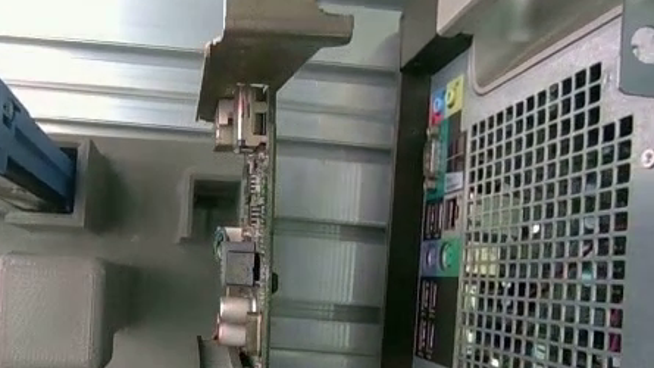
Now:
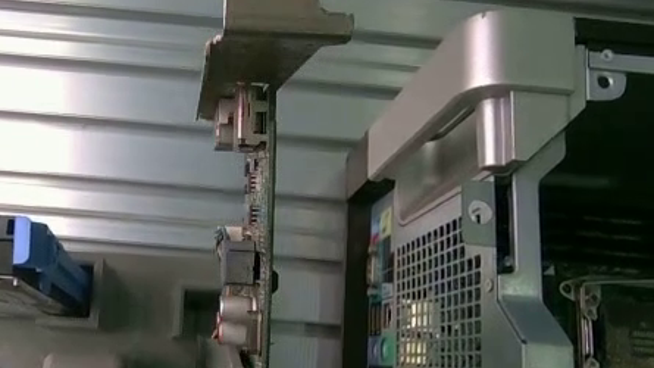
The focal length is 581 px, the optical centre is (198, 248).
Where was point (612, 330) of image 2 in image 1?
out of view
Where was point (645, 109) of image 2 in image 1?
out of view
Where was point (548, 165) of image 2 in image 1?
out of view
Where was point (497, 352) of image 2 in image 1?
out of view
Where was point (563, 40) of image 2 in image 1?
out of view
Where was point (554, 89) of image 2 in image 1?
out of view
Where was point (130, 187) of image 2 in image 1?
[125, 54]
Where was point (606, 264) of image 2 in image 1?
out of view
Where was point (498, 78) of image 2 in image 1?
out of view
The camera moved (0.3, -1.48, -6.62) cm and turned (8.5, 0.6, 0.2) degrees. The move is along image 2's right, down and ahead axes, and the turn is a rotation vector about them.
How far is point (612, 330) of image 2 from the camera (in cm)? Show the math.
Match in image 1: out of view, so can't triangulate
Depth by eye ≈ 33.7 cm
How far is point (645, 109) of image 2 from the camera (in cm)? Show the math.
Match in image 1: out of view, so can't triangulate
Depth by eye ≈ 23.5 cm
